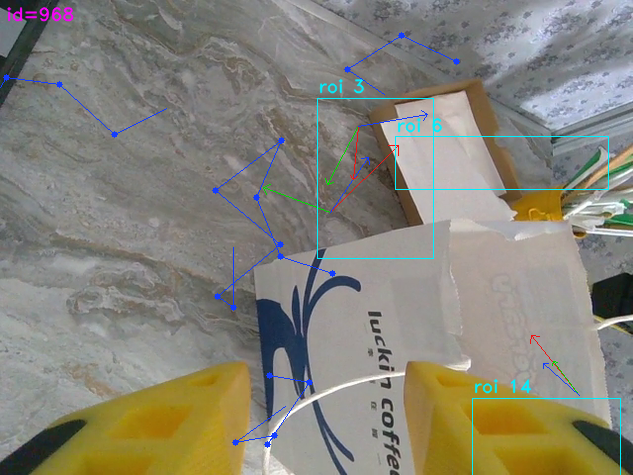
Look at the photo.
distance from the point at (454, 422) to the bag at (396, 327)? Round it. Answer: 7 inches
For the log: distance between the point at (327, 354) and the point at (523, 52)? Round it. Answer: 25 inches
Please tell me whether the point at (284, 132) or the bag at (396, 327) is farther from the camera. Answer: the point at (284, 132)
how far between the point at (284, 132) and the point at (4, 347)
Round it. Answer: 14 inches
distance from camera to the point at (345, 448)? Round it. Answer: 11 inches
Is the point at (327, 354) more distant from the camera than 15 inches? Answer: no
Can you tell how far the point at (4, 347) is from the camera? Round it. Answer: 13 inches
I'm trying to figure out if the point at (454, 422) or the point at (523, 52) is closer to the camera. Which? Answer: the point at (454, 422)
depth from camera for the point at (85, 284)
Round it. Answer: 14 inches
